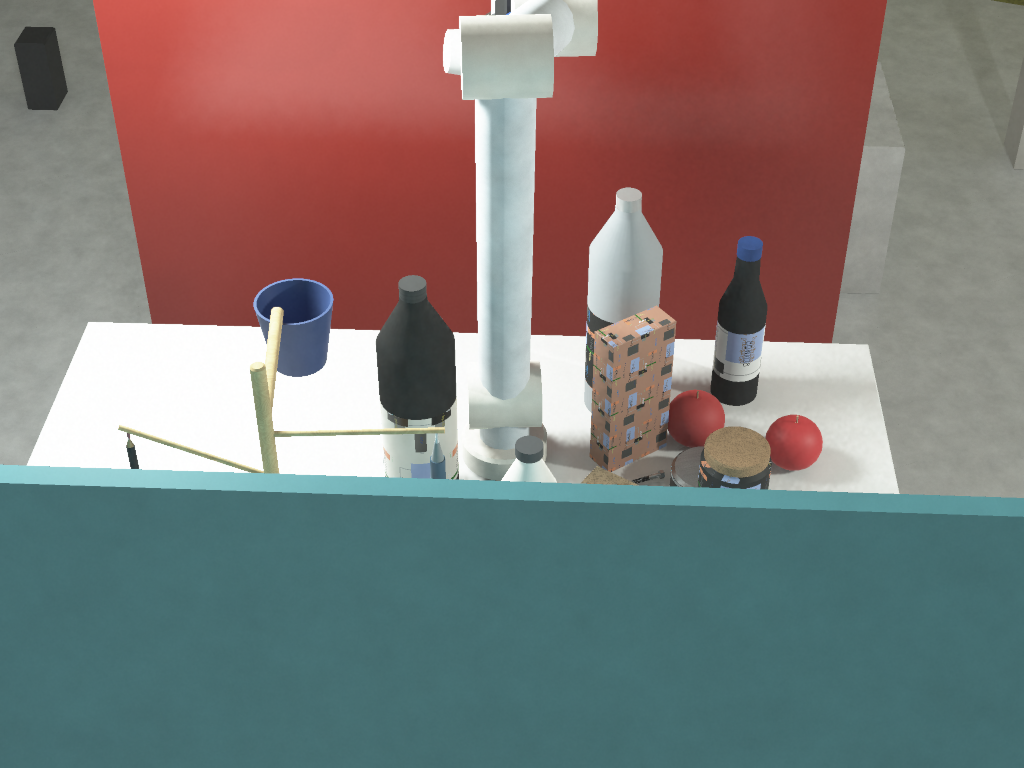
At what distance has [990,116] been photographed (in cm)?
428.3

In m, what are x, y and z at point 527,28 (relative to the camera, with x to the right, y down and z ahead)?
(0.015, -0.335, 1.475)

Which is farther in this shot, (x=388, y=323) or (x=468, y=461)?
(x=468, y=461)

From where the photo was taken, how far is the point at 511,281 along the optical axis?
1.69 m

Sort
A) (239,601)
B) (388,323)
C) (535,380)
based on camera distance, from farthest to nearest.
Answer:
(535,380)
(388,323)
(239,601)

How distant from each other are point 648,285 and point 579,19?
362 millimetres

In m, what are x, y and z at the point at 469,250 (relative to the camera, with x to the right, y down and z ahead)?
(-0.065, -0.204, 2.394)

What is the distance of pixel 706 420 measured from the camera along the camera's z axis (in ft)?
6.24

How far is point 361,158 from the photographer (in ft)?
7.54

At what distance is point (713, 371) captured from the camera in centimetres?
200.4

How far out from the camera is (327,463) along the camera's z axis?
75.74 inches

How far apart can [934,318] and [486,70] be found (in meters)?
2.32

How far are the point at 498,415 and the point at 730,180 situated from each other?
2.145 ft

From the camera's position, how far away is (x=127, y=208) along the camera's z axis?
3.93m

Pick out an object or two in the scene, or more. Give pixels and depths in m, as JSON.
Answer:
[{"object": "cup", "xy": [301, 337], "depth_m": 1.670}]

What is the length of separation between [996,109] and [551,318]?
2335mm

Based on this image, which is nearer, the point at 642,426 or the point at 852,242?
the point at 642,426

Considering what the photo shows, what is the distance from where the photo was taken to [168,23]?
2178 millimetres
